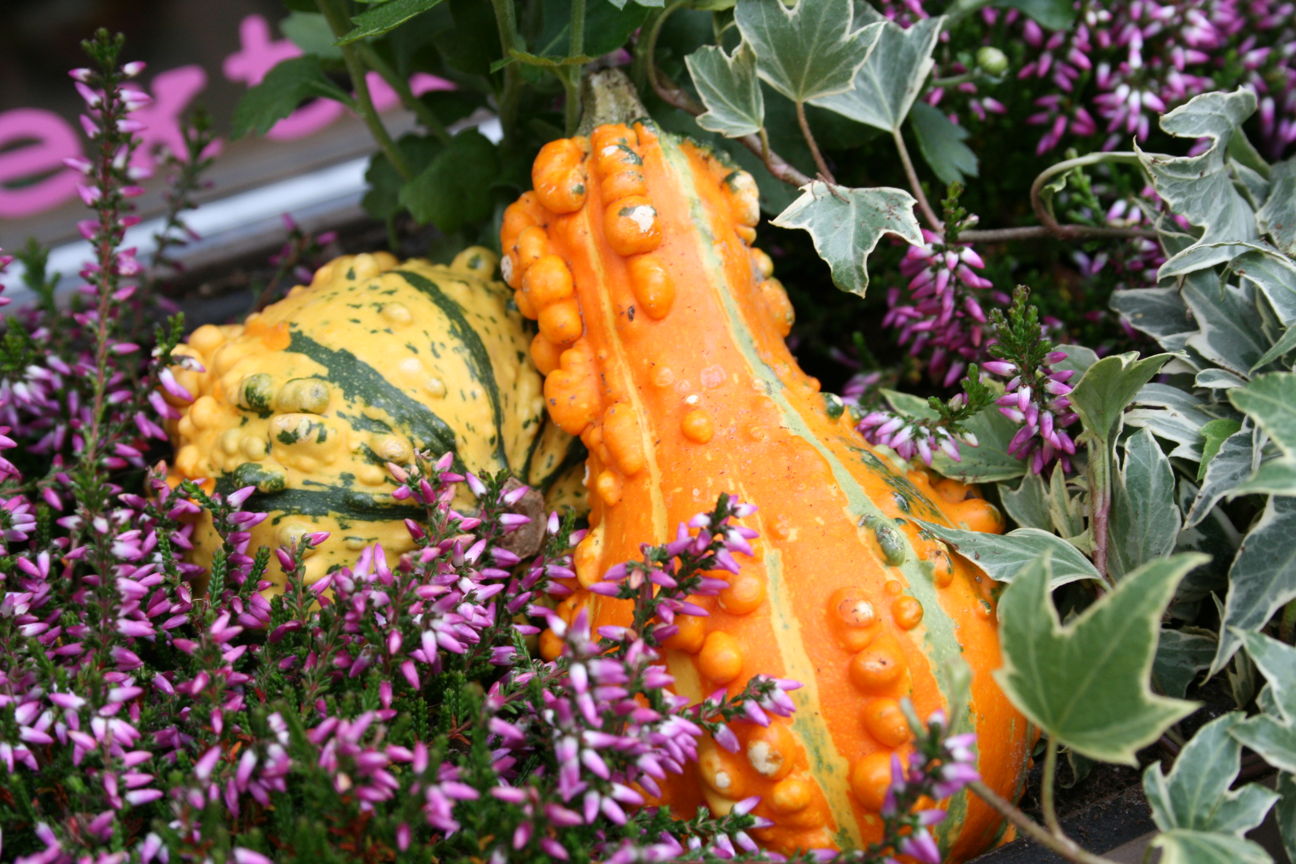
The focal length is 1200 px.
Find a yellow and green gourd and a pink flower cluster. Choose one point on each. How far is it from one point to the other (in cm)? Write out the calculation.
Yellow and green gourd: pixel (364, 403), depth ≈ 30.1 cm
Pink flower cluster: pixel (942, 307), depth ≈ 32.4 cm
Offset in the image plane ≈ 15.3 cm
Depth offset = 32.4 - 30.1 = 2.3 cm
Distance = sqrt(offset in the image plane^2 + depth offset^2) = sqrt(15.3^2 + 2.3^2) = 15.5 cm
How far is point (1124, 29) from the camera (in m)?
0.38
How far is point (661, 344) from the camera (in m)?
0.29
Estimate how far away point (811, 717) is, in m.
0.26
